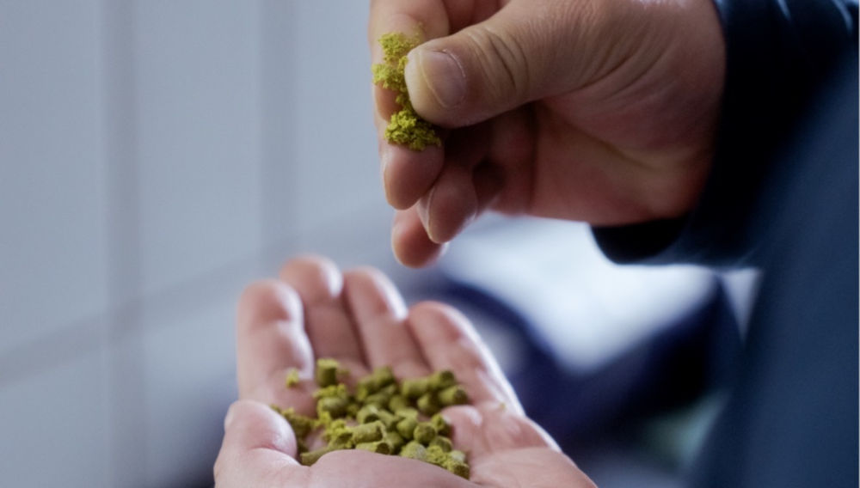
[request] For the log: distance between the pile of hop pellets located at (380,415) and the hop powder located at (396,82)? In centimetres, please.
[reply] Close to 11.0 cm.
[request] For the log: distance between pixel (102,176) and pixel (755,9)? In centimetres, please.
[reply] Close to 27.5 cm.
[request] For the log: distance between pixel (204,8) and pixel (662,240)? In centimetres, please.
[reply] Close to 23.6 cm.
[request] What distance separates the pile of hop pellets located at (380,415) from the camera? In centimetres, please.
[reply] Approximately 45.2 cm.
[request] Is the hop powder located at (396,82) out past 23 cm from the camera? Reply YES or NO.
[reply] YES
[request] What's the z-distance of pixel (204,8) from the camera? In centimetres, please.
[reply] Around 62.3 cm.
